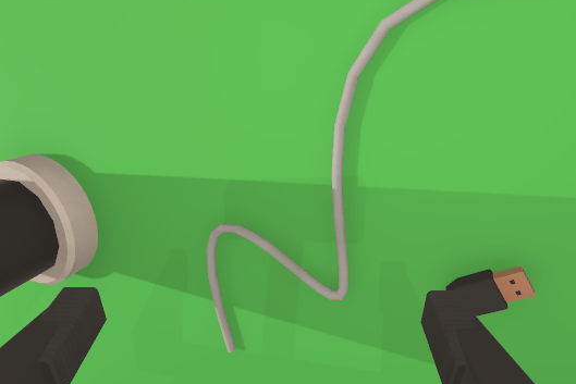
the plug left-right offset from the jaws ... right 4 inches
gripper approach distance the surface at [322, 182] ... 3 inches
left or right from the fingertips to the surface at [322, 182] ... right
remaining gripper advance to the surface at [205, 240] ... 4 inches
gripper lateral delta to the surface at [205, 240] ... left 2 inches
